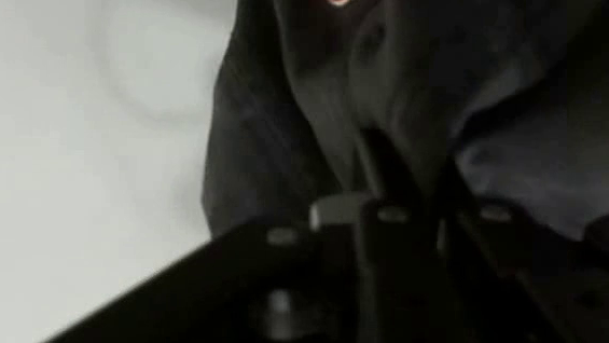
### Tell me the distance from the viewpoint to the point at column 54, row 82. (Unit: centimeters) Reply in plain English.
From where the picture was taken, the point at column 54, row 82 is about 59.1 centimeters away.

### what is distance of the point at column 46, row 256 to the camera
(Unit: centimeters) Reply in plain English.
The point at column 46, row 256 appears at a camera distance of 56.9 centimeters.

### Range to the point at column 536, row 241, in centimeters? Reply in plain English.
The z-distance from the camera to the point at column 536, row 241 is 12.4 centimeters.

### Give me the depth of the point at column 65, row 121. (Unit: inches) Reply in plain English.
The point at column 65, row 121 has a depth from the camera of 23.5 inches.

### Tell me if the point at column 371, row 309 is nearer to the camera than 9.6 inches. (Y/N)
Y

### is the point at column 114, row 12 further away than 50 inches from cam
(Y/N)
N

